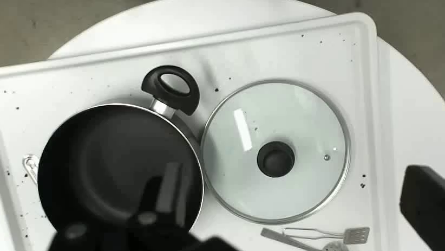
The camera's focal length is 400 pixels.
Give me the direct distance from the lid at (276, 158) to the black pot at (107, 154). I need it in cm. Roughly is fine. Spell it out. Twenty-nine centimetres
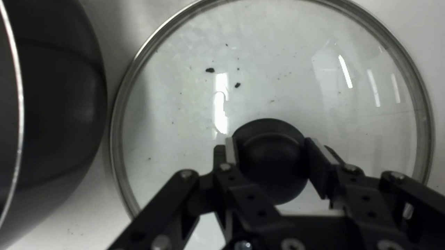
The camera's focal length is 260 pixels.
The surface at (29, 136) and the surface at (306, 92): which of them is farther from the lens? The surface at (306, 92)
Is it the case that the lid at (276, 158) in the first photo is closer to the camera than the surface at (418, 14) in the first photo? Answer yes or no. Yes
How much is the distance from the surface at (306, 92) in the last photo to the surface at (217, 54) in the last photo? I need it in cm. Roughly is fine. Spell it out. Eight centimetres
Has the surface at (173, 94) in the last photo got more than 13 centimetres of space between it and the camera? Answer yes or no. Yes
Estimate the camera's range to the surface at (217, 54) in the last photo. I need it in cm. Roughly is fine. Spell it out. Twenty centimetres
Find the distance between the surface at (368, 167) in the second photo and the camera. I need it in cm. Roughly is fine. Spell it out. Twenty-one centimetres
